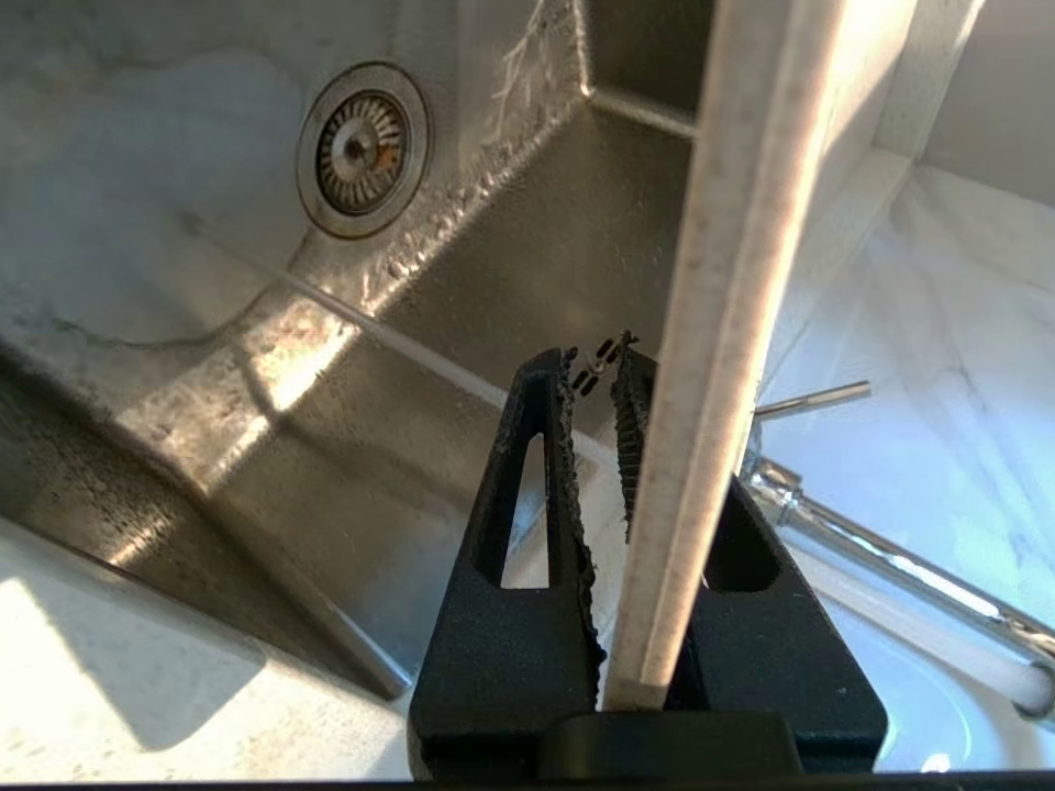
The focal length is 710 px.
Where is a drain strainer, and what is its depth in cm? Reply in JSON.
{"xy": [363, 146], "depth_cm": 46.5}
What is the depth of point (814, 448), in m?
0.561
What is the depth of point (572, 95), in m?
0.619
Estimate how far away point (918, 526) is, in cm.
52.2
